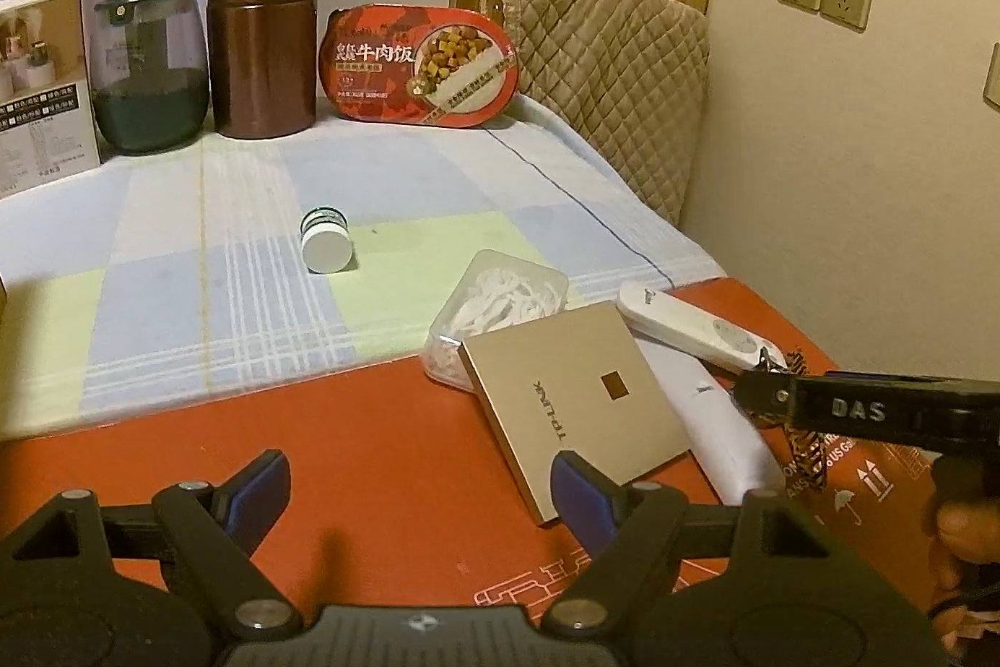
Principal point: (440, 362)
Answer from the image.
Report the vector from the camera to the small white-capped bottle as three numbers in mm, with axes x right, y down, z forward. -58, -52, 320
Output the position of the long smooth white remote relative to the camera: x, y, z in mm, axes x right, y down, z forward. 142, 50, 227
Locate the glossy brown cylindrical canister in 3D relative to the camera. Output x, y, z in mm, where the axes are x right, y down, z forward. -154, -275, 450
